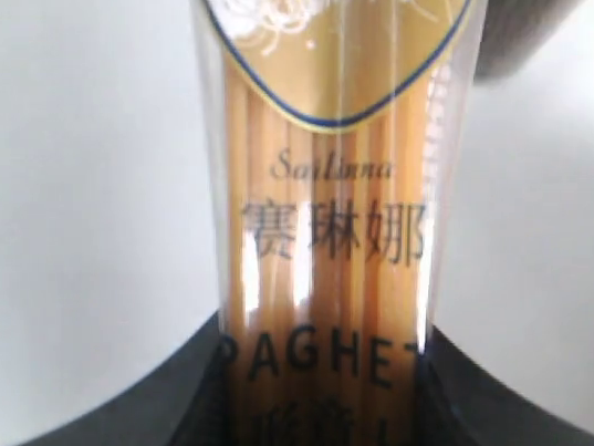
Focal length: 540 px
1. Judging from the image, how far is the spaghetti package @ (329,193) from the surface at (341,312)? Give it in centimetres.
Just about 1.9 centimetres.
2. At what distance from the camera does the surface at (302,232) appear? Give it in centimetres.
Somewhere near 8.6 centimetres.
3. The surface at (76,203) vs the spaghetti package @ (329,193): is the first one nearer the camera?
no
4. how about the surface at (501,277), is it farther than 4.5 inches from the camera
yes
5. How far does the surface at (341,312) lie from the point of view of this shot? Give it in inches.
The surface at (341,312) sits about 3.5 inches away.
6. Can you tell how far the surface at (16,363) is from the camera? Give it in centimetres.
Looks like 25.8 centimetres.
